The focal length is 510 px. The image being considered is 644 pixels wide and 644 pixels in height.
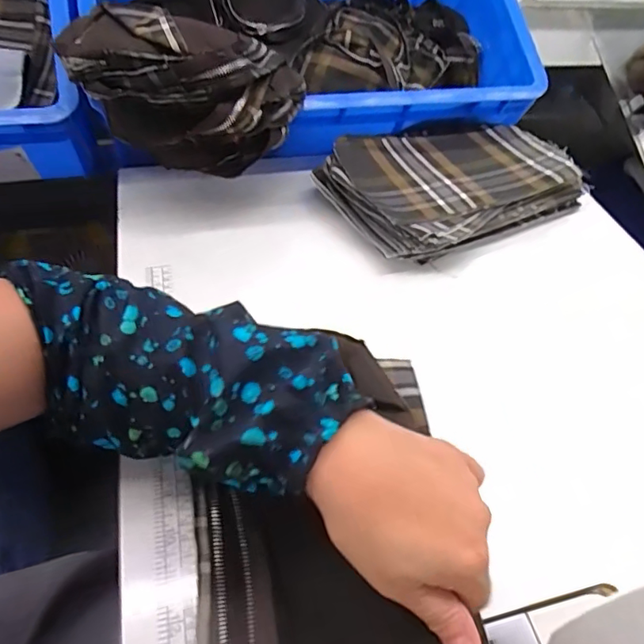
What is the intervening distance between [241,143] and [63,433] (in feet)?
2.232

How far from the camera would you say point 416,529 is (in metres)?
0.244

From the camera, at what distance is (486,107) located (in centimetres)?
62.6

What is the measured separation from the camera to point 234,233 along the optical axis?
524 millimetres

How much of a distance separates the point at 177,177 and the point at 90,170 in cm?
9.7

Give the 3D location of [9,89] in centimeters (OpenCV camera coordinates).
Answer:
(-36.4, -27.0, 62.0)

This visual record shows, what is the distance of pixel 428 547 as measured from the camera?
242 mm

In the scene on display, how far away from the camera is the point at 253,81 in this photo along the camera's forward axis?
46.4cm

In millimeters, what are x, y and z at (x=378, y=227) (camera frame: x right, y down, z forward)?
(55, -91, 502)

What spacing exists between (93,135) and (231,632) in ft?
1.578

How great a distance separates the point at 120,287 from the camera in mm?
315

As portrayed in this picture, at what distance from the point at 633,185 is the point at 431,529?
1.342 m

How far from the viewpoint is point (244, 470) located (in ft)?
0.822

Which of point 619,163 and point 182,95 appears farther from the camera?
point 619,163

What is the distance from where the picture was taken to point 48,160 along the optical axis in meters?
0.555

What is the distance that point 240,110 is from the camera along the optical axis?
466mm

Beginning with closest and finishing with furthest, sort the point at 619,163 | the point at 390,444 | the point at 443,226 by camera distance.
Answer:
the point at 390,444 < the point at 443,226 < the point at 619,163

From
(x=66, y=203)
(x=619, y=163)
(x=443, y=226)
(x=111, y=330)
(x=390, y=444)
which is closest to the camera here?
(x=390, y=444)

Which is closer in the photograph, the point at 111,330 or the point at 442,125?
the point at 111,330

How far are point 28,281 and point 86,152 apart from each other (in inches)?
12.17

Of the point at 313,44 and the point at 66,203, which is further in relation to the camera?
the point at 313,44

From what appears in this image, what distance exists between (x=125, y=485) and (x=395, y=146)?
453 mm

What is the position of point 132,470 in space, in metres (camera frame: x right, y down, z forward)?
(-0.127, 0.100, 0.343)
